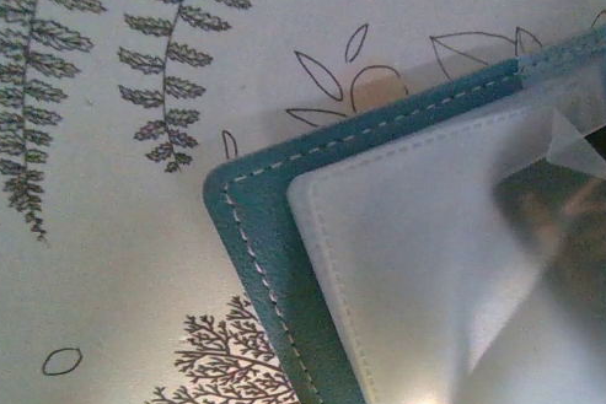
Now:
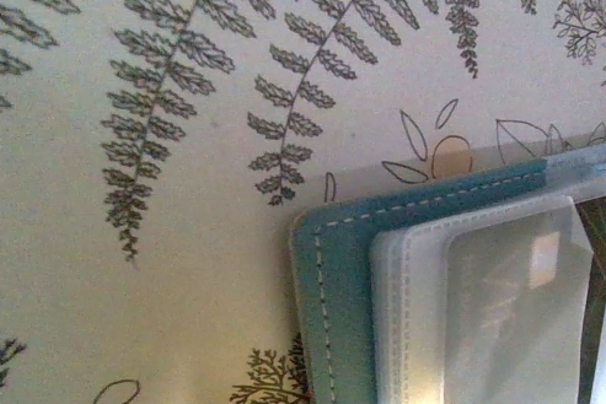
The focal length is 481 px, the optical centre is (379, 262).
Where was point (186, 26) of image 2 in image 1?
[33, 16]
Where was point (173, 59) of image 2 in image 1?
[30, 49]
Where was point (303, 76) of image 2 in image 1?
[168, 39]
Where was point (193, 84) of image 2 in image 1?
[56, 69]
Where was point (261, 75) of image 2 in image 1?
[122, 47]
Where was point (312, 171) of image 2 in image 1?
[205, 132]
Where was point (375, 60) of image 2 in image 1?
[248, 4]
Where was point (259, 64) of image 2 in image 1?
[118, 36]
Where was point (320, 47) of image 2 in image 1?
[179, 4]
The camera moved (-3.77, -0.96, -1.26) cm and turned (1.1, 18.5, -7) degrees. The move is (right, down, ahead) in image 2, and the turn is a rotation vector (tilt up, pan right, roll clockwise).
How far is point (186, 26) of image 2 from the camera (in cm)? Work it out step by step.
Match in image 1: (33, 16)
Lens distortion: small
With the camera's turn undone = (33, 16) rotated by (-1.1, -18.5, 7) degrees = (-228, -125)
Parallax in x = -228 − 186 = -414 px
Pixels from centre = -228 − 379 = -607 px
Depth = (focal length × move right − pixels from centre × move ahead) ÷ parallax = (481 × (-3.77) − (-607) × (-1.26)) ÷ (-414) = (-1813.37 − 764.82) ÷ (-414) = -2578.19 ÷ (-414) = 6.2 cm
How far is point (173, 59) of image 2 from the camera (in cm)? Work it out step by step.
Match in image 1: (30, 49)
Lens distortion: small
With the camera's turn undone = (30, 49) rotated by (-1.1, -18.5, 7) degrees = (-241, -84)
Parallax in x = -241 − 173 = -414 px
Pixels from centre = -241 − 379 = -620 px
Depth = (focal length × move right − pixels from centre × move ahead) ÷ parallax = (481 × (-3.77) − (-620) × (-1.26)) ÷ (-414) = (-1813.37 − 781.2) ÷ (-414) = -2594.57 ÷ (-414) = 6.3 cm
